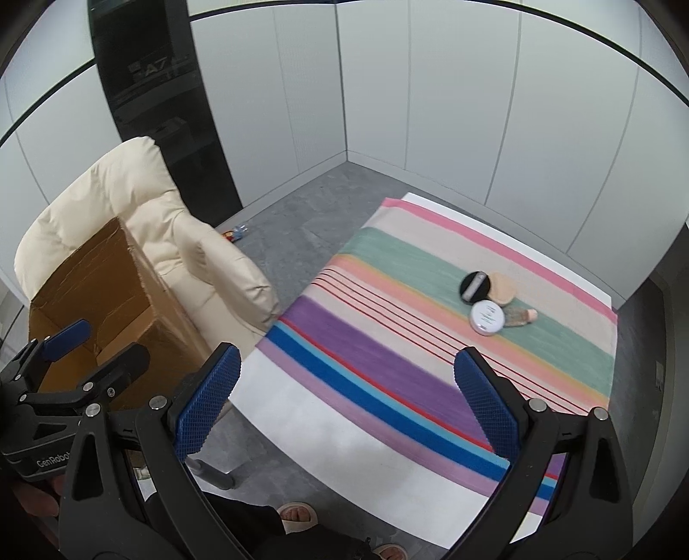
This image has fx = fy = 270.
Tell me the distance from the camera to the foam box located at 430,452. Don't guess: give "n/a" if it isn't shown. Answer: n/a
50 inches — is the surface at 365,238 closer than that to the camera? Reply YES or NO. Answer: YES
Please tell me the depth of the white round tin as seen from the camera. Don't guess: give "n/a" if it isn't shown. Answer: about 13.7 inches
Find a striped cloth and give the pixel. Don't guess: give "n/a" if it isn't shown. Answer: 388,345
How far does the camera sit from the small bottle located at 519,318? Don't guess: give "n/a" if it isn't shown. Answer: about 13.7 inches
